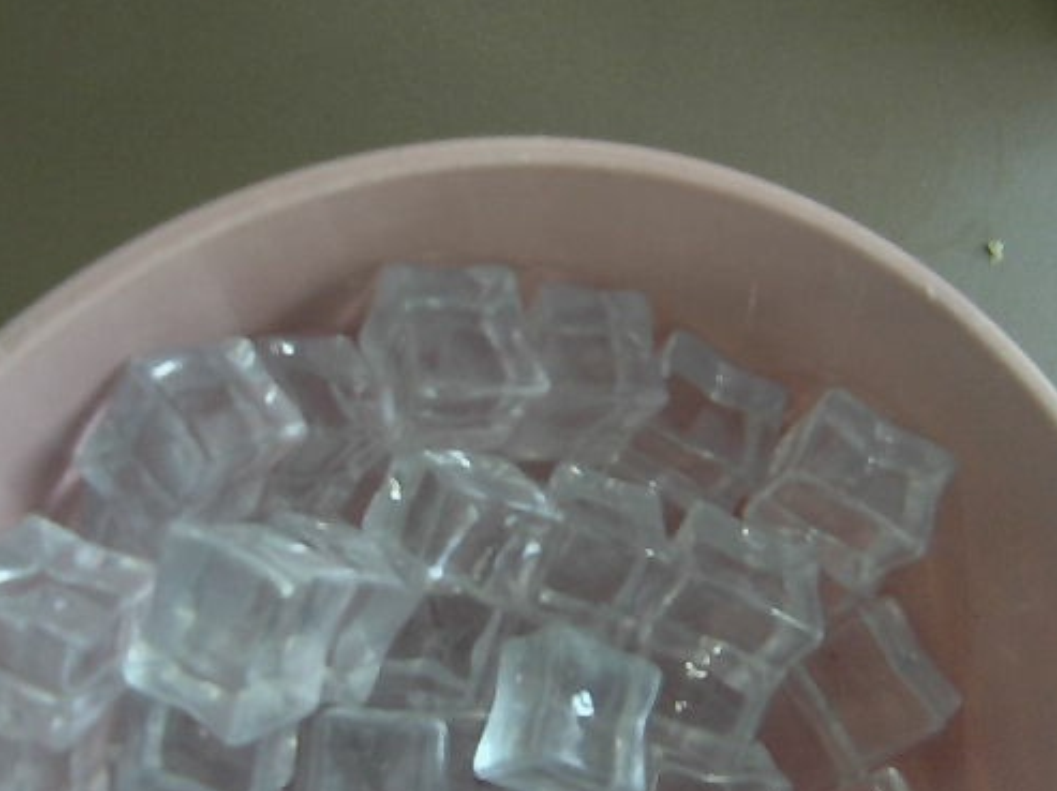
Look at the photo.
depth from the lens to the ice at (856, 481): 17.2 cm
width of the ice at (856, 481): 2.9 cm
